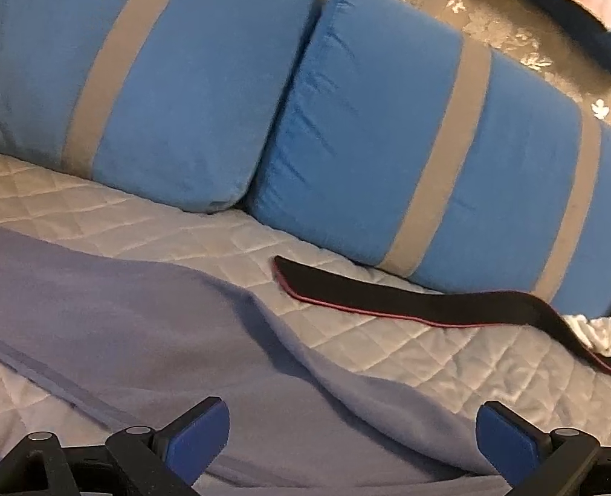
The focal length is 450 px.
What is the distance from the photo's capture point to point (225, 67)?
46.2 centimetres

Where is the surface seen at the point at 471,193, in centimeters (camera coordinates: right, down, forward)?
(19.9, -7.0, 51.7)

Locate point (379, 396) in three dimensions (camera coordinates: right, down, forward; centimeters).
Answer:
(5.7, 11.5, 33.4)

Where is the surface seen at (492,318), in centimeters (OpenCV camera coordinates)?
(22.5, 8.2, 50.7)

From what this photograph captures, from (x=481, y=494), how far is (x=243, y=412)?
162 millimetres

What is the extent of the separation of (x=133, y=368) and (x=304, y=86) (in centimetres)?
35.9

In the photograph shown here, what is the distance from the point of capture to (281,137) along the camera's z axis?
50.7 centimetres

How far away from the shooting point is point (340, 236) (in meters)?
0.523

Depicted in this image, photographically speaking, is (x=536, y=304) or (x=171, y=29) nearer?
(x=171, y=29)

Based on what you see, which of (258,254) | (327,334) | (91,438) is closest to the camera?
(91,438)

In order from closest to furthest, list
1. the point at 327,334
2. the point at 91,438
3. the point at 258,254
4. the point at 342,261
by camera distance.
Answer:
1. the point at 91,438
2. the point at 327,334
3. the point at 258,254
4. the point at 342,261

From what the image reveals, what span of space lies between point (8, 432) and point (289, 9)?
50.2 cm

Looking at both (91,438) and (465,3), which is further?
(465,3)

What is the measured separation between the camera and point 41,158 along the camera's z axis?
0.447m

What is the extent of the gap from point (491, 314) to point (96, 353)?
1.435 feet

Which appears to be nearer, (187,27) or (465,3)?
(187,27)

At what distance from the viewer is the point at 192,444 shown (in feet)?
0.355

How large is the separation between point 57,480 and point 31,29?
1.625 feet

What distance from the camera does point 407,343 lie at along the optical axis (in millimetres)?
444

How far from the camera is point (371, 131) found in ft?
1.619

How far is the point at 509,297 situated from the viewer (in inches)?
20.62

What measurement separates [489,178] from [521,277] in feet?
0.470

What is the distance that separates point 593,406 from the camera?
0.453 m
